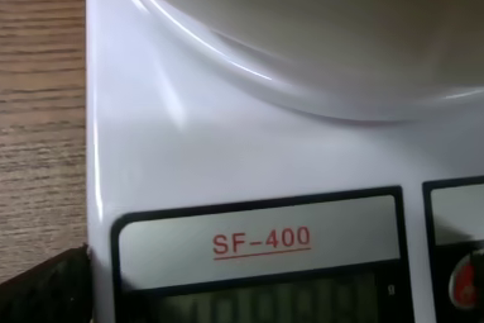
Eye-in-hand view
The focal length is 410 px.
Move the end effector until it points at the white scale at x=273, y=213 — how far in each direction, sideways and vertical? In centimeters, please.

Left: 0.4 cm and up: 1.4 cm.

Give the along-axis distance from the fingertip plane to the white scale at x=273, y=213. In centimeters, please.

About 0.6 cm.

